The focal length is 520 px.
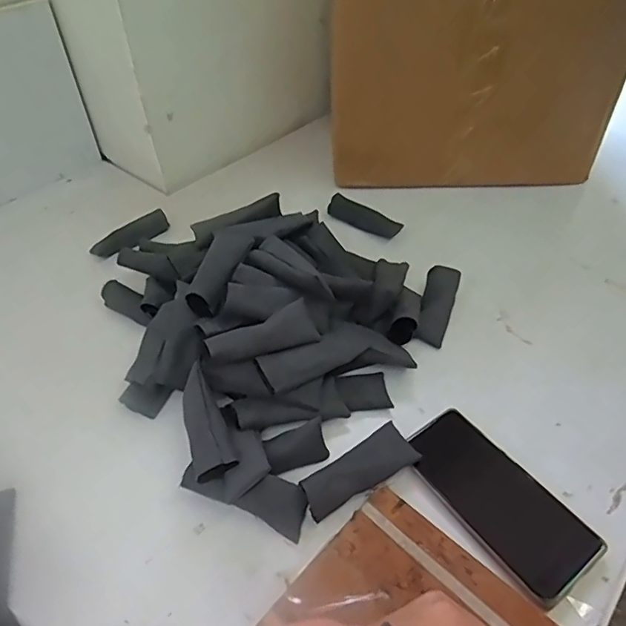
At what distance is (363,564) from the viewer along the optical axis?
392 mm

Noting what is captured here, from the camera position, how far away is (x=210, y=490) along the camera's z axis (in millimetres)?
423

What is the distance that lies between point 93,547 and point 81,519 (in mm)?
28

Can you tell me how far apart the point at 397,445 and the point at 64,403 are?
335 mm

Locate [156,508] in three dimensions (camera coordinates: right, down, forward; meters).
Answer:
(-0.133, 0.166, 0.439)

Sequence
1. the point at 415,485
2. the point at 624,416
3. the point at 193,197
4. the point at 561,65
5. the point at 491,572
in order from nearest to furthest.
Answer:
1. the point at 491,572
2. the point at 415,485
3. the point at 624,416
4. the point at 561,65
5. the point at 193,197

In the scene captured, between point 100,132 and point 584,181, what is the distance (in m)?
0.75

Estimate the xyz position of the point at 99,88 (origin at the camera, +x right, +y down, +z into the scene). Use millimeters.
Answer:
(-310, -326, 750)

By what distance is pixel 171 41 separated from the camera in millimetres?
687

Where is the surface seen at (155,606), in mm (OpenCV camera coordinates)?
(-118, 219, 386)

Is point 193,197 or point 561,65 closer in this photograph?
point 561,65

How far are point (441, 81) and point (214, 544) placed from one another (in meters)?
0.61

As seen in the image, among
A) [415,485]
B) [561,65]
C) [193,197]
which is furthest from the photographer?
[193,197]

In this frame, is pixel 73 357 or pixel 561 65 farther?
pixel 561 65

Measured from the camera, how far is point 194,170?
80.2 cm

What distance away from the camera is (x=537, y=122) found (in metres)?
0.70

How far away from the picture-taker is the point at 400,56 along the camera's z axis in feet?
2.21

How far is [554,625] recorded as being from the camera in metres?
0.36

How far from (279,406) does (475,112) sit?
0.51 m

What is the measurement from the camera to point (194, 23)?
0.70 meters

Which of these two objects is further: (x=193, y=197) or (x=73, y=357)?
(x=193, y=197)

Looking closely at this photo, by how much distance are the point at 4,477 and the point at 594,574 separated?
49.9 centimetres

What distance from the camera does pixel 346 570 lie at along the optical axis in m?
0.39
